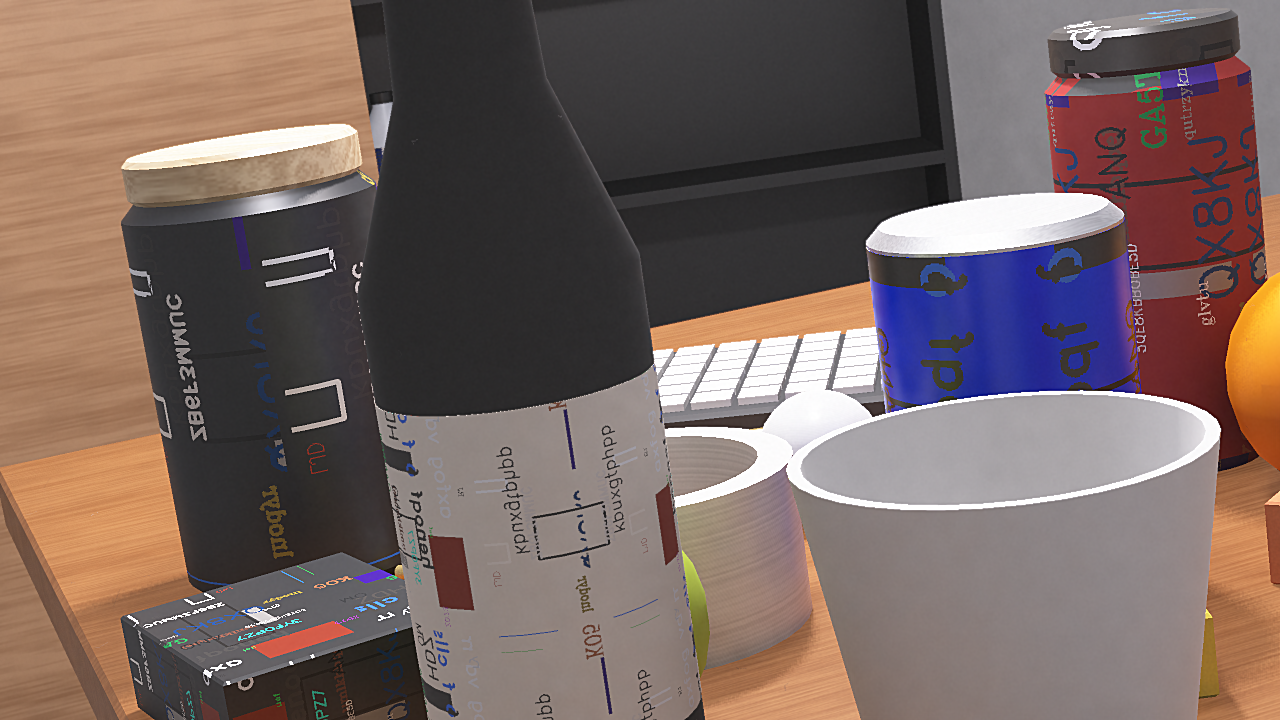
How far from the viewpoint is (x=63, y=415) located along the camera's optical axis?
1747 mm

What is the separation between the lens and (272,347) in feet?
2.252

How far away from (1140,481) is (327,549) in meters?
0.355

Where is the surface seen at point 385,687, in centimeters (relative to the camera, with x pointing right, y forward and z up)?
(-6.9, 57.3, -8.9)

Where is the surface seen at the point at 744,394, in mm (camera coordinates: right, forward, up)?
(42, 847, -14)

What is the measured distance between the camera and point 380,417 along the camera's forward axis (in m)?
0.441

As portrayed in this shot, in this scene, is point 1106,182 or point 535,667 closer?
point 535,667

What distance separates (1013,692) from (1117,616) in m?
0.026

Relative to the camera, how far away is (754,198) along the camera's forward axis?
9.005 ft

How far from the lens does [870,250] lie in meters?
0.607

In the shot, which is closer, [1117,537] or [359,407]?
[1117,537]

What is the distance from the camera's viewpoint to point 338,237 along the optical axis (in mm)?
693

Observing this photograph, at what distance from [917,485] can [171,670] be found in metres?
0.224

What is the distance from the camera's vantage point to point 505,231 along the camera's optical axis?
1.373 ft

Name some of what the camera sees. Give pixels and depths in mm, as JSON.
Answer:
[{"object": "jar", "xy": [261, 348], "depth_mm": 686}]

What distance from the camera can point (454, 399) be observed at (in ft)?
1.385

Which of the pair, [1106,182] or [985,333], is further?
[1106,182]

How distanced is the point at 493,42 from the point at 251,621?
23.7cm
